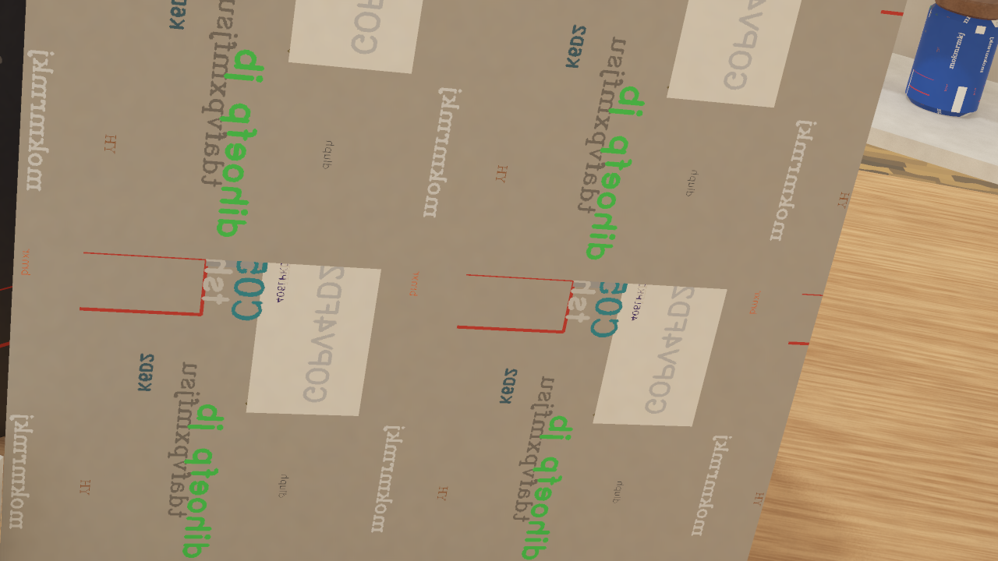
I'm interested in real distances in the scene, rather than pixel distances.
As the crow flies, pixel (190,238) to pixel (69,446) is 4.6 centimetres.
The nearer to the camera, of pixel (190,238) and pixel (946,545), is pixel (190,238).
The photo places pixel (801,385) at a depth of 52.2 centimetres.
